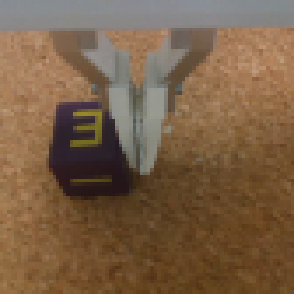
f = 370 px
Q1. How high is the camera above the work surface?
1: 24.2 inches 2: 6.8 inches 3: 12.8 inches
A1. 2: 6.8 inches

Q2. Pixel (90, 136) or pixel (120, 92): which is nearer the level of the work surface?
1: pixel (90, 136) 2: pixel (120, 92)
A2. 1: pixel (90, 136)

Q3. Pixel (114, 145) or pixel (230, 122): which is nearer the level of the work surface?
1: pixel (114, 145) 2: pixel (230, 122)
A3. 2: pixel (230, 122)

